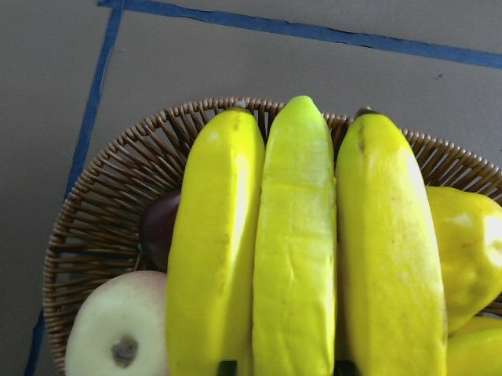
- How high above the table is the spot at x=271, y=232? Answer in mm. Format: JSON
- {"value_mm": 129}
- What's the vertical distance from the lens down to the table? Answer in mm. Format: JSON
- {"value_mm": 258}
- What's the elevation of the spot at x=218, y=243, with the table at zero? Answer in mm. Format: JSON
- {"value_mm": 123}
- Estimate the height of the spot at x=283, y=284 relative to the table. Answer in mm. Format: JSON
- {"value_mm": 135}
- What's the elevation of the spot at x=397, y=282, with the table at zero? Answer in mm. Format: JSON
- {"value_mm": 136}
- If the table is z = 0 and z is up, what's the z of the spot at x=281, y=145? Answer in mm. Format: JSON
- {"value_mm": 119}
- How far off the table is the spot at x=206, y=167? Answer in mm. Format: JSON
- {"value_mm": 112}
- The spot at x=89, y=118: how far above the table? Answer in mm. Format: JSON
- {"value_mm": 0}
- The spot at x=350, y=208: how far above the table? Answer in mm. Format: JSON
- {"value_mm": 126}
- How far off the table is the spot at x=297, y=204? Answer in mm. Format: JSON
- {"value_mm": 128}
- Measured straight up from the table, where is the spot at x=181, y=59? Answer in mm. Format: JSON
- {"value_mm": 0}
